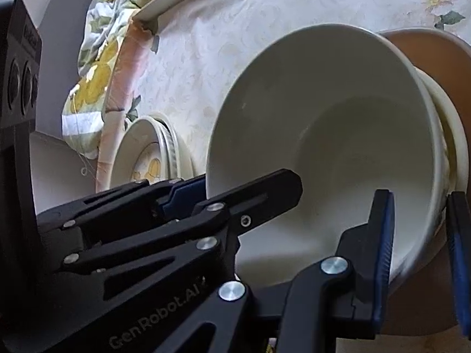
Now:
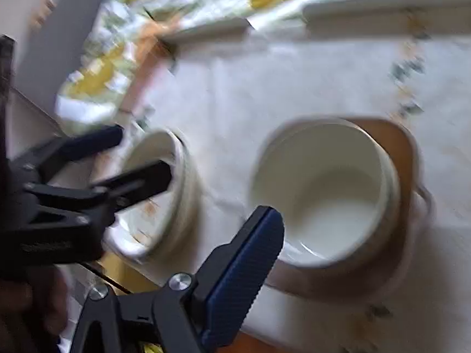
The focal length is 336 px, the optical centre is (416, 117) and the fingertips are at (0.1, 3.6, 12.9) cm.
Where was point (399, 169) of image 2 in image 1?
[454, 98]
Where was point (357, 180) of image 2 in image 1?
[381, 115]
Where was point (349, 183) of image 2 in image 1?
[370, 122]
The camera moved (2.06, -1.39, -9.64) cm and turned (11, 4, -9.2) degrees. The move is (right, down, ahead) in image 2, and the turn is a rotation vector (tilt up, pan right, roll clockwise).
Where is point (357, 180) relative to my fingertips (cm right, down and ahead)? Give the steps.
Same point in image 1: (381, 115)
Lens distortion: too large to triangulate
Depth by eye: about 27.0 cm
Right of the camera: about -4.9 cm
Down from the camera: about 5.1 cm
From the fingertips = (right, down, depth) - fingertips = (-4.9, 5.1, 27.0) - (0.1, 3.6, 12.9) = (-5.0, 1.5, 14.1) cm
Would closing now pinch that exact spot? no
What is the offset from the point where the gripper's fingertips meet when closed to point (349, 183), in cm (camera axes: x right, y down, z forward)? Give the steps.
Same point in image 1: (370, 122)
Lens distortion: too large to triangulate
Depth by eye: about 27.1 cm
Right of the camera: about -5.6 cm
Down from the camera: about 5.4 cm
From the fingertips = (right, down, depth) - fingertips = (-5.6, 5.4, 27.1) - (0.1, 3.6, 12.9) = (-5.7, 1.8, 14.2) cm
Would closing now pinch that exact spot? no
